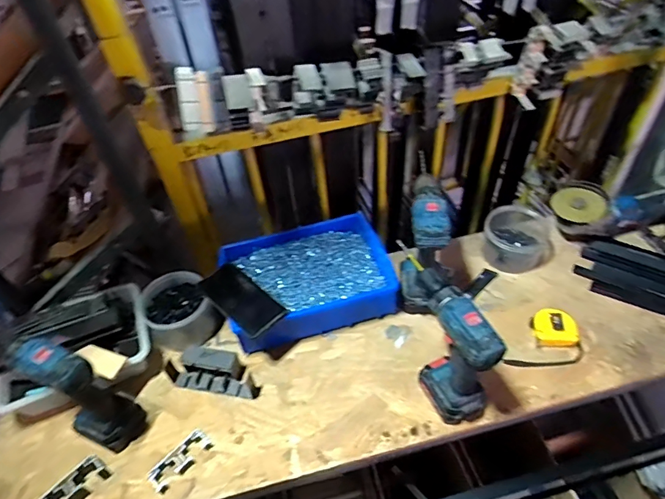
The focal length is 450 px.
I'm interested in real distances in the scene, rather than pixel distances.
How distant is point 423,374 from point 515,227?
0.400 meters

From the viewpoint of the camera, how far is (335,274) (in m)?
0.835

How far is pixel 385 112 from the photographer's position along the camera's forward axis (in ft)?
2.828

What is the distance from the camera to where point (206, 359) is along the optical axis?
73.4 centimetres

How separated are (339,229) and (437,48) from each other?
37.7cm

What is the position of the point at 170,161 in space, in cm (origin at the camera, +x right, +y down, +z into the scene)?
(-30.6, -16.5, 84.9)

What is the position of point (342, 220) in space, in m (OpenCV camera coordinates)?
(0.020, -0.058, 0.894)

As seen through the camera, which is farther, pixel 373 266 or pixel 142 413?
pixel 373 266

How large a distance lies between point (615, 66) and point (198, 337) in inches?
40.39

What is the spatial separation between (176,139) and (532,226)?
28.21 inches

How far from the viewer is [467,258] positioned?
3.005 ft

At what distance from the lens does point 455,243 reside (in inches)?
36.40

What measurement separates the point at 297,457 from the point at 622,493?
953mm

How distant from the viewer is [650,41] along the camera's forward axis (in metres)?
0.923

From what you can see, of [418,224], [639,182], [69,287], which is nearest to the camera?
[418,224]

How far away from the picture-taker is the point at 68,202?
3.060ft

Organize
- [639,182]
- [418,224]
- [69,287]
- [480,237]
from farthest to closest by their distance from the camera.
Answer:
[639,182] → [480,237] → [69,287] → [418,224]

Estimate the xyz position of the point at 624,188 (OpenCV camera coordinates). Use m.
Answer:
(0.687, -0.143, 1.059)

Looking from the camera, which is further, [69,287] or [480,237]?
[480,237]

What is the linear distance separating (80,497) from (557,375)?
747 millimetres

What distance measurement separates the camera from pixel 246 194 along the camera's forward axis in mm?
1028

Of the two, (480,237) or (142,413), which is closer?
(142,413)

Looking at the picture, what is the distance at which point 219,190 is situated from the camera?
1006mm
